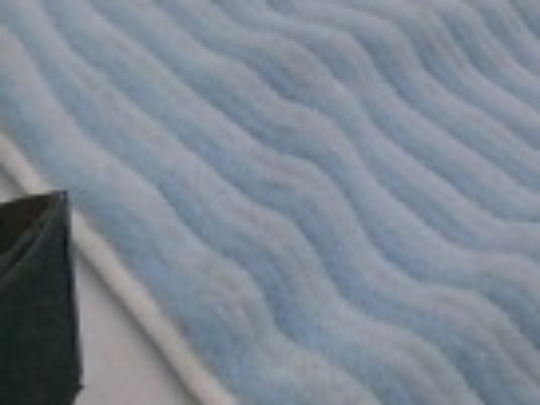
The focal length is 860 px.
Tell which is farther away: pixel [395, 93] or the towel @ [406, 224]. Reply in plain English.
Depth comparison of pixel [395, 93] and the towel @ [406, 224]: the farther is pixel [395, 93].
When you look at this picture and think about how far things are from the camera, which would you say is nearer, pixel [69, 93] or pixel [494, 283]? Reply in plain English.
Checking pixel [69, 93] against pixel [494, 283], the one with less depth is pixel [494, 283].
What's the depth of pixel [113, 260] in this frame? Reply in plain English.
Looking through the camera, pixel [113, 260] is about 197 mm away.
